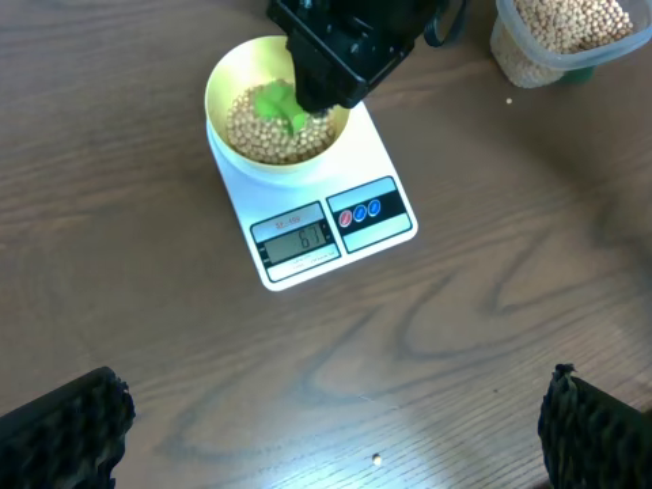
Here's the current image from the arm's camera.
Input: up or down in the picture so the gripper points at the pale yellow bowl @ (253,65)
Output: Up
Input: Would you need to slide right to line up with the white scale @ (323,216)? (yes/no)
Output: No
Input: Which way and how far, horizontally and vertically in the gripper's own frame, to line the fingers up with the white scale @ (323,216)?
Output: 15 mm left, then 80 mm down
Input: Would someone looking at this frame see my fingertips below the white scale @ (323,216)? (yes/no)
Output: Yes
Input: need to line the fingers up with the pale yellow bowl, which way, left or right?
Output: Left
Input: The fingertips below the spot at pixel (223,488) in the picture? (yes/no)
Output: No
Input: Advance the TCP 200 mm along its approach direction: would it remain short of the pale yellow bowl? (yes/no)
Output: Yes
